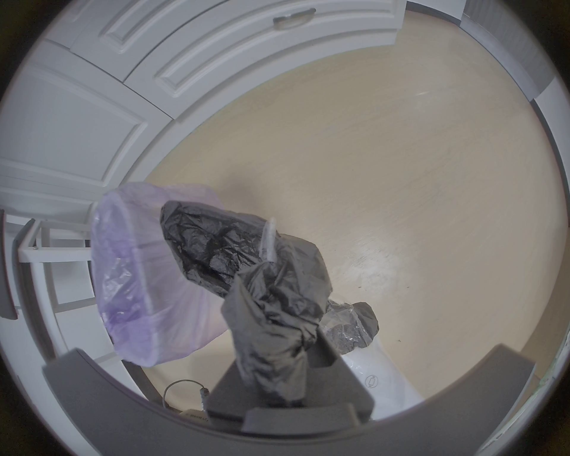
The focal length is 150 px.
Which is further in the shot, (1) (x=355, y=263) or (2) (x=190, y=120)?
(2) (x=190, y=120)

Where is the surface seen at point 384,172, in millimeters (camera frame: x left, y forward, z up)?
(-207, 274, 115)

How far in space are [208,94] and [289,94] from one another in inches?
8.64

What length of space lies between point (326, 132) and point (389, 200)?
20.1 centimetres

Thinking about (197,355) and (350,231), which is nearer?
(350,231)

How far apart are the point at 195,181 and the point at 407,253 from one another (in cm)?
54.4

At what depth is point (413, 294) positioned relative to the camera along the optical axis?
24.8cm

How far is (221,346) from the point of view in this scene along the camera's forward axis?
34.2cm

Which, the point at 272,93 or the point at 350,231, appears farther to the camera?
the point at 272,93

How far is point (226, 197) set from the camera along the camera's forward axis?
357mm

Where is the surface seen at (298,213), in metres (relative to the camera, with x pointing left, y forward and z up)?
(-0.029, 0.312, 0.030)

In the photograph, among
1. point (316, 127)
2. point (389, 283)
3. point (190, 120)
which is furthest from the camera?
point (190, 120)

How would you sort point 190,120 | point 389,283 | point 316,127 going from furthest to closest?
point 190,120, point 316,127, point 389,283

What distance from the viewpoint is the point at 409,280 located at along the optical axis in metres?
0.253

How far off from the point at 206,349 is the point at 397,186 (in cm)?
65.0

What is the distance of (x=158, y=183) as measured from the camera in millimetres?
419

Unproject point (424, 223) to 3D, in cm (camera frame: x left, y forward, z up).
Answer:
(-28.9, 25.0, 1.1)

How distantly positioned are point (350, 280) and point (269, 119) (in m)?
0.419

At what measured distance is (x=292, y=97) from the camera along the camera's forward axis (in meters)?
0.326

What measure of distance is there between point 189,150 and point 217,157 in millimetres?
125

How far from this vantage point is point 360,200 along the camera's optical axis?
0.933 feet

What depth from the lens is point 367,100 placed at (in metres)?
0.283

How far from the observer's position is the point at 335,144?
300mm
